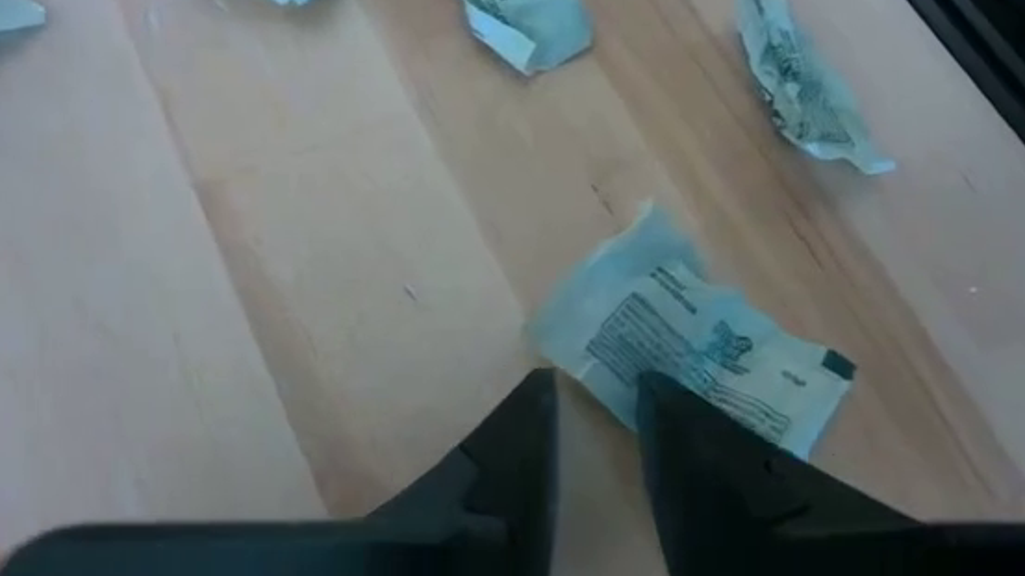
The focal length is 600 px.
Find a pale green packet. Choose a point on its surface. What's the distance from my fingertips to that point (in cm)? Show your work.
Where the fingertips would meet: at (602, 397), depth ≈ 11.0 cm
Pale green packet: at (634, 317), depth ≈ 10.9 cm
Forward = object depth − fingertip depth = 10.9 − 11.0 = -0.1 cm
Right of the fingertips ≈ 0.6 cm
Down from the fingertips ≈ -1.5 cm
Straight-line distance = √(forward² + right² + down²) = √((-0.1)² + 0.6² + (-1.5)²) = 1.6 cm
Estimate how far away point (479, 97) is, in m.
0.13
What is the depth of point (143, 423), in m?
0.10
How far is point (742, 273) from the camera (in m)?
0.13
